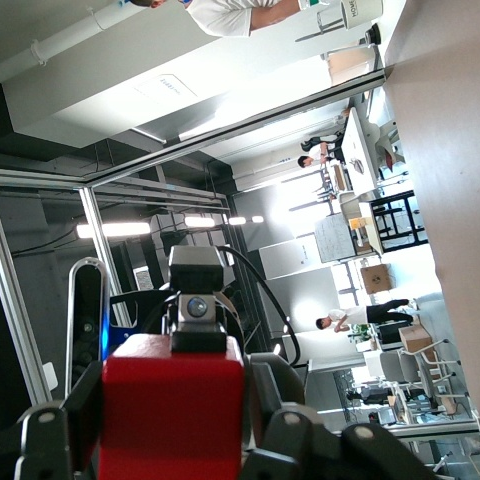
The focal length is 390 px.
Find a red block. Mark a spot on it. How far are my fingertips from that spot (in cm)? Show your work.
Where the fingertips would meet: at (182, 382), depth: about 16.4 cm
Red block: at (172, 420), depth: about 13.7 cm
Forward = object depth - fingertip depth = 13.7 - 16.4 = -2.7 cm
Right of the fingertips: about -0.2 cm
Down from the fingertips: about 0.4 cm
Straight-line distance = sqrt(forward^2 + right^2 + down^2) = sqrt((-2.7)^2 + (-0.2)^2 + 0.4^2) = 2.7 cm
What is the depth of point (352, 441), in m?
0.10
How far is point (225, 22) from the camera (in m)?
1.58
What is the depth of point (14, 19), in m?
2.86
